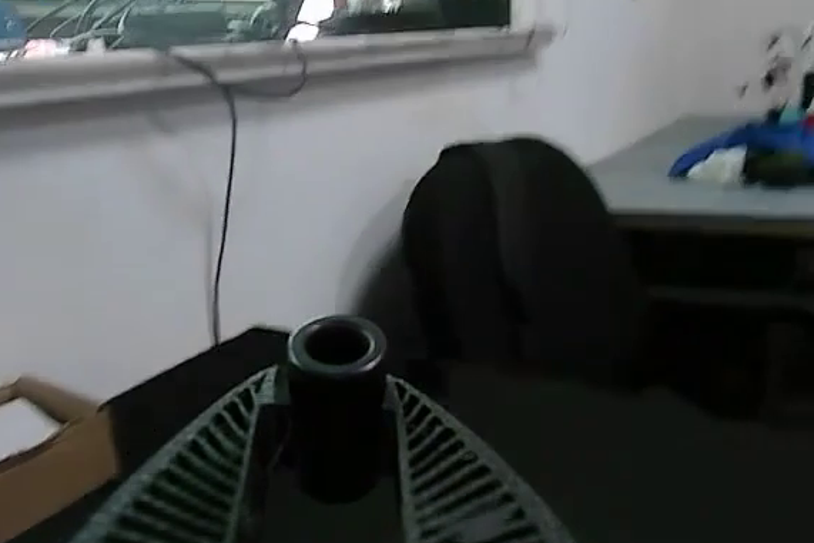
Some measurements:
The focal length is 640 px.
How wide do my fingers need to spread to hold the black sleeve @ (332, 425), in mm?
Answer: The real-world width of the black sleeve @ (332, 425) is close to 17 millimeters.
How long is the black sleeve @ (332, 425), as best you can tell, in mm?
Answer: Taking its longest dimension, the black sleeve @ (332, 425) measures about 38 millimeters.
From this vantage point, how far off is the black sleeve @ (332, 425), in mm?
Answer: Measured from the camera, the black sleeve @ (332, 425) is 121 millimeters away.
